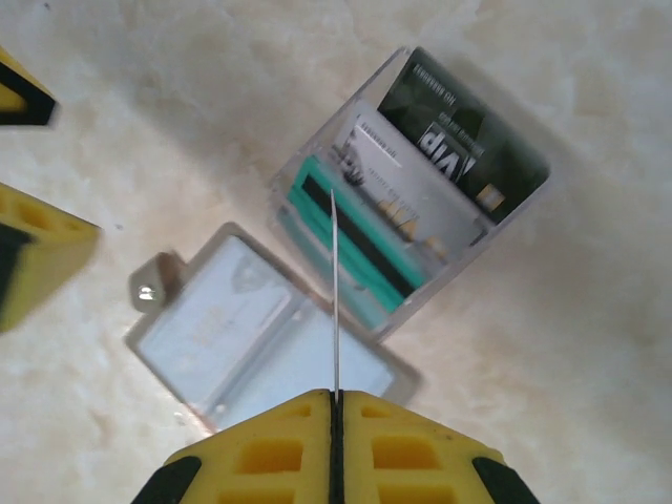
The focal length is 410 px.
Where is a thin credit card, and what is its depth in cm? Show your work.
Pixel: (458, 133)
Edge pixels: (397, 78), (527, 198)
Size in the image = √((527 - 397)² + (198 - 78)²) = 177 px
Real size ≈ 8.8 cm
Depth = focal length × real size / size in the image = 410 × 8.8 / 177 = 20.4 cm
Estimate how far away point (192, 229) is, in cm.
27.6
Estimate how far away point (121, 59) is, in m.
0.307
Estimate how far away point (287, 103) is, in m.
0.284
